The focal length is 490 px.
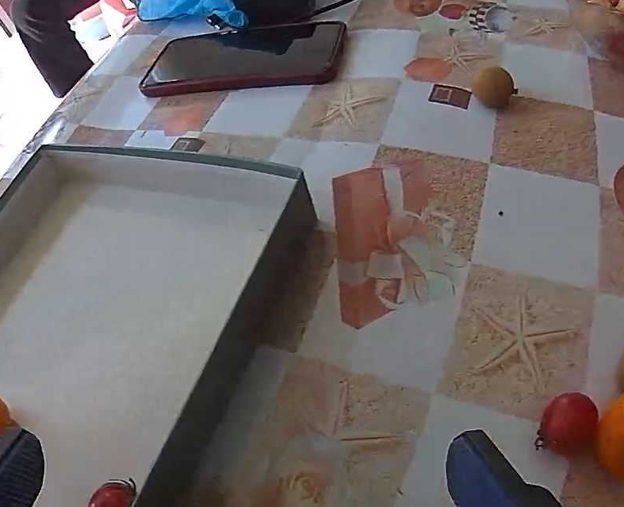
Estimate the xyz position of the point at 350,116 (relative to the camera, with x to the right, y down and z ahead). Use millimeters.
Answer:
(25, -85, 297)

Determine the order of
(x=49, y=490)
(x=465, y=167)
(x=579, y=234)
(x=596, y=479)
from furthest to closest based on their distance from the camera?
1. (x=465, y=167)
2. (x=579, y=234)
3. (x=49, y=490)
4. (x=596, y=479)

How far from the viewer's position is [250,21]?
378 mm

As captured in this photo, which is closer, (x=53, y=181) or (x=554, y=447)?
(x=554, y=447)

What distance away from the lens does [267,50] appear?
352 millimetres

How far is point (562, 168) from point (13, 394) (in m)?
0.327

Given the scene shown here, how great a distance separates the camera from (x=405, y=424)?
0.186m

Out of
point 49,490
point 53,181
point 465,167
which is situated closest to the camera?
point 49,490

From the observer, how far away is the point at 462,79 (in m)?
0.297

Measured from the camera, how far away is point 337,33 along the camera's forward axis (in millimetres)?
346

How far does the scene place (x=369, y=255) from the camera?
0.768ft

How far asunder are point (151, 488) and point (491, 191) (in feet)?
0.689

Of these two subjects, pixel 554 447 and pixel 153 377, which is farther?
pixel 153 377

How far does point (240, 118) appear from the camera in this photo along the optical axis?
1.057 ft

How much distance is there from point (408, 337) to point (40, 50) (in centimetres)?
145.9

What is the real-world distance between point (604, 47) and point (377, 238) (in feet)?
0.731

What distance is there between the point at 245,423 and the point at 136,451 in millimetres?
53

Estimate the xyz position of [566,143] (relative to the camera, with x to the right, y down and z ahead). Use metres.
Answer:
(0.148, -0.065, 0.251)

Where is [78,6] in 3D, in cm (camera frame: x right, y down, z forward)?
(-66.2, -75.4, 120.3)

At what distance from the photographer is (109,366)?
0.226m

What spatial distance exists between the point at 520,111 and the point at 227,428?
242mm

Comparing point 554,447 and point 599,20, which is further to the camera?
point 599,20

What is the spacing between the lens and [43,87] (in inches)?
64.84
